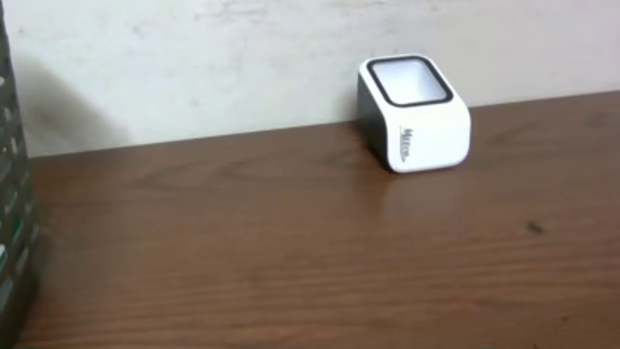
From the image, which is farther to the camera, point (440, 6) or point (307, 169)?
point (440, 6)

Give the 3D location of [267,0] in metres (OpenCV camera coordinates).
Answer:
(-0.050, -0.193, 0.569)

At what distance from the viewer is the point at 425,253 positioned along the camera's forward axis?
16.03 inches

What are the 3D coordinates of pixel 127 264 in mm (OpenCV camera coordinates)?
(-148, 73, 390)

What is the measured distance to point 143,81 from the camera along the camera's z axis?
0.569m

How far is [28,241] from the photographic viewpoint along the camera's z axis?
1.153 feet

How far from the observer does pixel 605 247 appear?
0.414m

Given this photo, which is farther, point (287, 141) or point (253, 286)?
point (287, 141)

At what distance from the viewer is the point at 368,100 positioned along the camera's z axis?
54.8 cm

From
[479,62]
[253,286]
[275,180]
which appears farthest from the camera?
[479,62]

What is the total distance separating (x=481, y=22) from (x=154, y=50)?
1.287 ft

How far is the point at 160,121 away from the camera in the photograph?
0.593 m

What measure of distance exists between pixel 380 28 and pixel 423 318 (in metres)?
0.382

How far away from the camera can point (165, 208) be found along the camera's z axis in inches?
18.33

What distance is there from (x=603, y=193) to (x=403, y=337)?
27.4 cm

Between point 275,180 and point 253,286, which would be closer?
point 253,286

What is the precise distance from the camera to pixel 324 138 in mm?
606

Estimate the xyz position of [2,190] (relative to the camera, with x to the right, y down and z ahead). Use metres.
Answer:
(-0.197, 0.010, 0.299)

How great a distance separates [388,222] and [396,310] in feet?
0.366

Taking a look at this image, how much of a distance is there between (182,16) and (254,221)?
25.7 centimetres

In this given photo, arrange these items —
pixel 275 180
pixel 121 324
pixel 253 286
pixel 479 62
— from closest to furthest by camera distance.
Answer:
pixel 121 324 → pixel 253 286 → pixel 275 180 → pixel 479 62

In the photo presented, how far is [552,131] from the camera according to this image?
2.032ft

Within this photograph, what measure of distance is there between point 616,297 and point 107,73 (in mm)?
516
